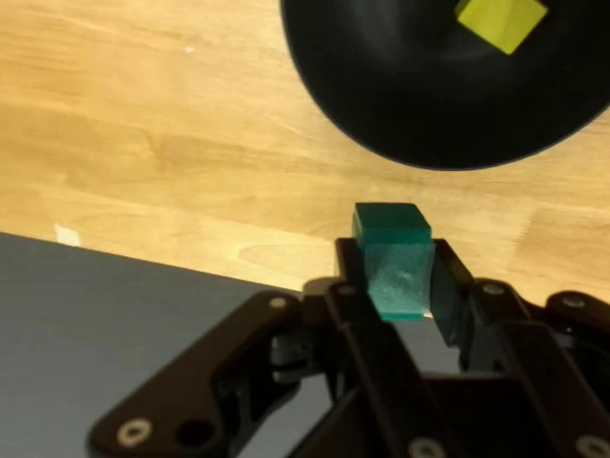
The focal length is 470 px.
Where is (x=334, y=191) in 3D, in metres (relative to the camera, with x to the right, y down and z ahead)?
(0.023, -0.029, 0.362)

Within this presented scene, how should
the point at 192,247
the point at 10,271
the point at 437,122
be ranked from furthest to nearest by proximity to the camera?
the point at 10,271, the point at 192,247, the point at 437,122

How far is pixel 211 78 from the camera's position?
323 millimetres

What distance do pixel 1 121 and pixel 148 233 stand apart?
14.4cm

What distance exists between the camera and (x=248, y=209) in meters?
0.390

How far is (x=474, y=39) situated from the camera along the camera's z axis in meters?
0.269

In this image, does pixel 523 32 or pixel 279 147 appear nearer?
pixel 523 32

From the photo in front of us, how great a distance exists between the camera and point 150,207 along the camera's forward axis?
0.411 meters

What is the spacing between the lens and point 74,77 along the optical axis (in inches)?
13.54

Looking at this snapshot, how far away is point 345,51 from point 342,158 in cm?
9.1

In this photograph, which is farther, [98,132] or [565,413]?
[98,132]

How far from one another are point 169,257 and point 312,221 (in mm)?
151

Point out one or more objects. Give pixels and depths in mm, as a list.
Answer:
- green block (392, 224): 160 mm

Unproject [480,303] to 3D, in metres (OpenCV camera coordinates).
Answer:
(0.046, 0.019, 0.121)

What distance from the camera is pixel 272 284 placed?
0.441 m

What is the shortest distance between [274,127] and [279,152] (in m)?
0.020

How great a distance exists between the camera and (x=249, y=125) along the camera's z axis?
340 mm

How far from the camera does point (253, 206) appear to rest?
1.269ft
